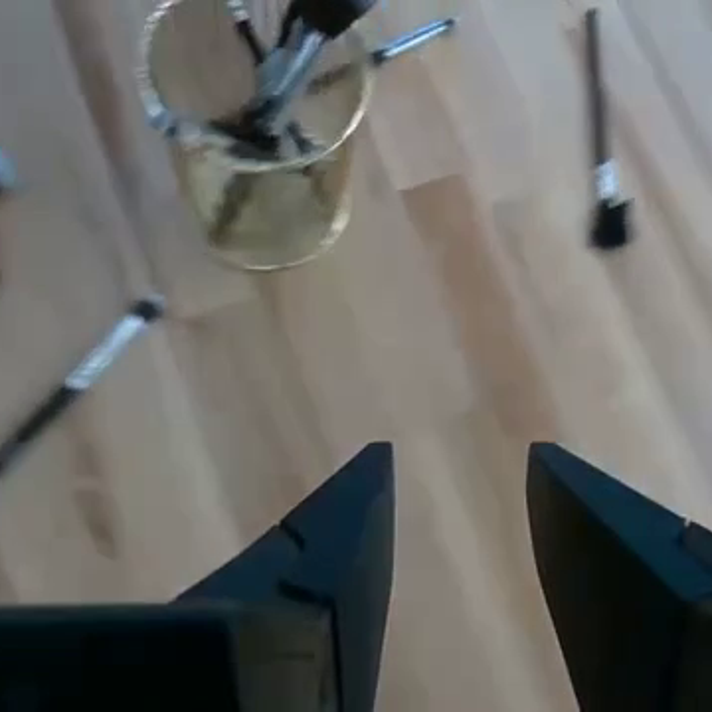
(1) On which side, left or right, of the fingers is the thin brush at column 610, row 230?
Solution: right
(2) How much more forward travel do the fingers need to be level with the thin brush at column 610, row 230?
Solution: around 26.1 cm
